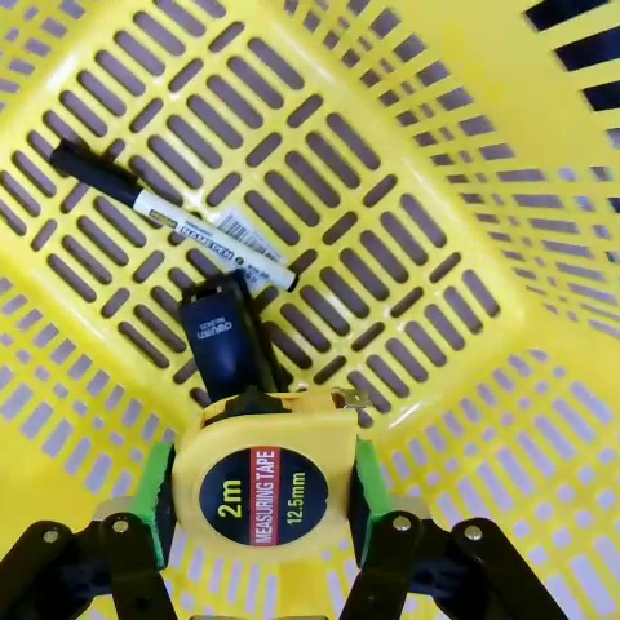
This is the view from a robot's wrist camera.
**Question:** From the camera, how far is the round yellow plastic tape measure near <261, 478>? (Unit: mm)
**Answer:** The range from the camera to the round yellow plastic tape measure near <261, 478> is 122 millimetres.

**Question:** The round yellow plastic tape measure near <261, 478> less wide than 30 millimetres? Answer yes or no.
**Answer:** No.

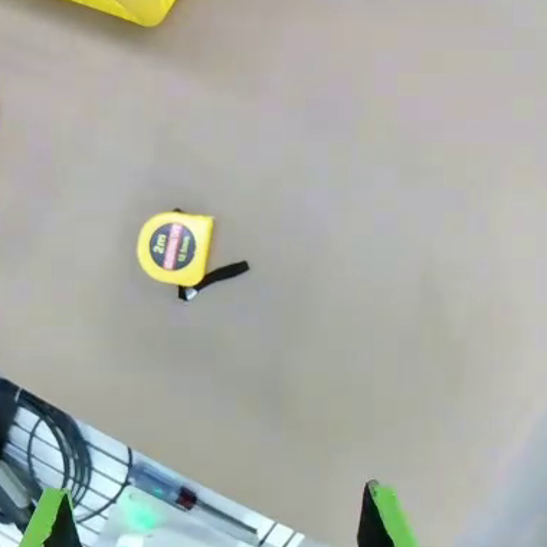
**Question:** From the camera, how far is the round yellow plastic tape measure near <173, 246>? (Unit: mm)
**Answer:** The range from the camera to the round yellow plastic tape measure near <173, 246> is 419 millimetres.

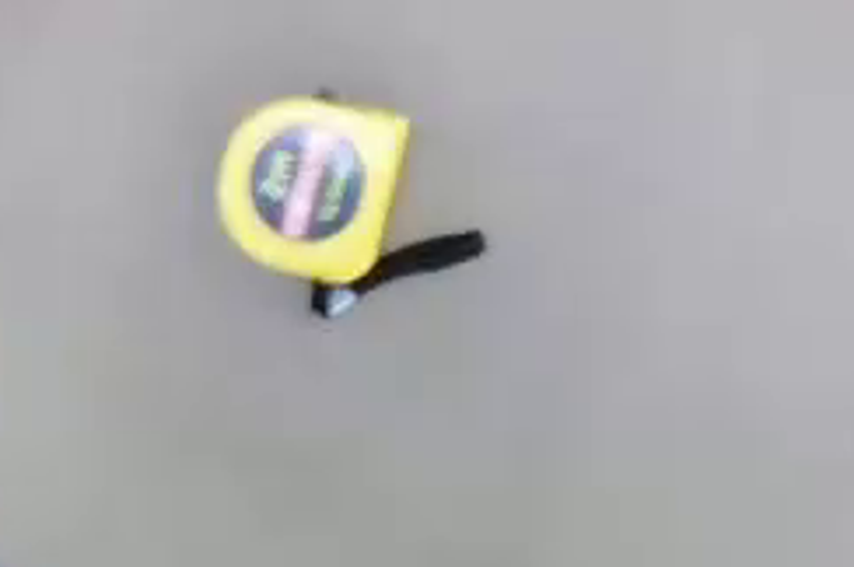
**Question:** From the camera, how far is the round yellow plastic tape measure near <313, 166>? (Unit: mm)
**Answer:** The range from the camera to the round yellow plastic tape measure near <313, 166> is 416 millimetres.

